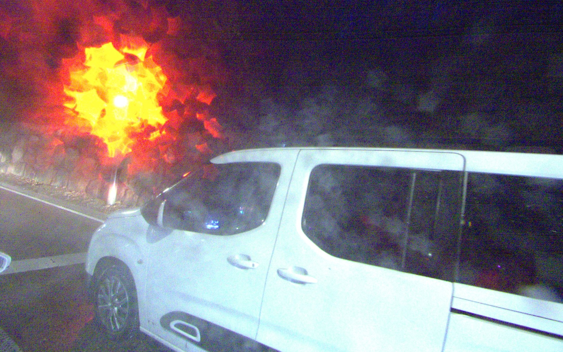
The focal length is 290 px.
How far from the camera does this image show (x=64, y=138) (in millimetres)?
11510

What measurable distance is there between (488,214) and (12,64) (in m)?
31.3

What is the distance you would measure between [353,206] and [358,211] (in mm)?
34

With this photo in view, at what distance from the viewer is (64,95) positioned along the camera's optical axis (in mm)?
20087

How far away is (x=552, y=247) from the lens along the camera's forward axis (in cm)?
118

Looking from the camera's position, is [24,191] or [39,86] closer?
[24,191]

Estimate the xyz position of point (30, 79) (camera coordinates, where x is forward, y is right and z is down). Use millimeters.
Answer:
(21347, -18593, -7417)

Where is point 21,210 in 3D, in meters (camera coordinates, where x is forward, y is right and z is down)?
(7.26, -6.55, 0.64)

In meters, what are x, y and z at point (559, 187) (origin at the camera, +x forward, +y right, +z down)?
(1.22, 1.17, 0.02)

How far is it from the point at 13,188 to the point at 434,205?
1384 cm

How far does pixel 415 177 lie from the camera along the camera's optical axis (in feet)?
4.88

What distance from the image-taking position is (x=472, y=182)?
135 centimetres

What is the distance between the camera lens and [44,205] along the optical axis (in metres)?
8.48

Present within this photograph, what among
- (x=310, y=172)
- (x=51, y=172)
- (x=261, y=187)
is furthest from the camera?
(x=51, y=172)

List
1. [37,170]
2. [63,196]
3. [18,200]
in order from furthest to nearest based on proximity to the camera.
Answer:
1. [37,170]
2. [63,196]
3. [18,200]

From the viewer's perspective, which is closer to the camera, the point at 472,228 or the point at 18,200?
the point at 472,228

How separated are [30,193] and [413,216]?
1239cm

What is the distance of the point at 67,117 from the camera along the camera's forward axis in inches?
771

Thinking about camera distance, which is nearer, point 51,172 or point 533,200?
point 533,200

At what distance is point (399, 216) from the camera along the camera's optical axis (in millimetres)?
1465

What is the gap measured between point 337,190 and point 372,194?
198 millimetres

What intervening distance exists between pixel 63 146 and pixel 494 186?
551 inches

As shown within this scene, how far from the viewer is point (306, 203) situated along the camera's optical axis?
1.73 meters
